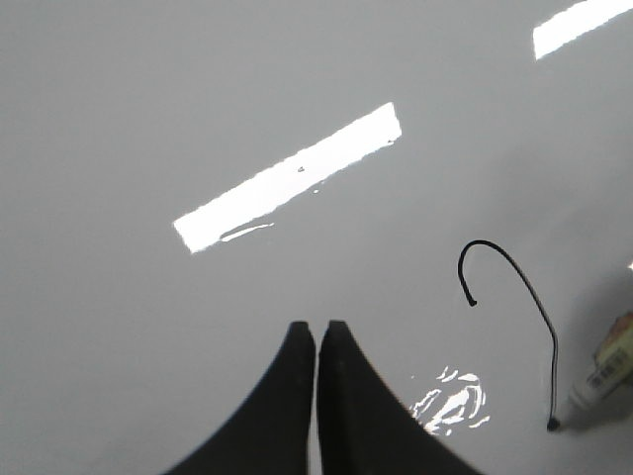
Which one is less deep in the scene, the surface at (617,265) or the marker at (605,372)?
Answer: The marker at (605,372)
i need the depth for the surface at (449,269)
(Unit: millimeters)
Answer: 288 millimeters
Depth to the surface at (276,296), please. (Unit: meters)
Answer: 0.270 meters
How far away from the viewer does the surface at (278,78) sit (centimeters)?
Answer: 32.9 centimeters
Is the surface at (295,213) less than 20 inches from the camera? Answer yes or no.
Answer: Yes
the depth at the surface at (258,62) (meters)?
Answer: 0.332 meters
